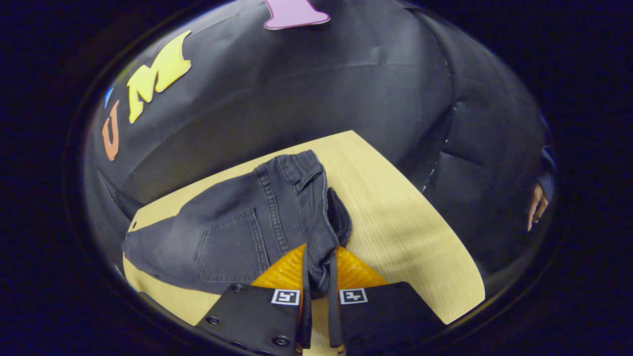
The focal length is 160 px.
Check which of the surface at [399, 130] and the surface at [274, 198] is farther from the camera. Answer in a sentence.
=> The surface at [399, 130] lies farther out.
Check which of the surface at [242, 237] and the surface at [367, 102] is farther from the camera. Answer in a sentence.
=> The surface at [367, 102] lies farther out.
Check which of the surface at [297, 264] and the surface at [243, 142] is farther from the camera. Answer in a sentence.
=> The surface at [243, 142] lies farther out.
Find the depth of the surface at [210, 213]. Tell me briefly.
=> Maybe 21.8 centimeters.
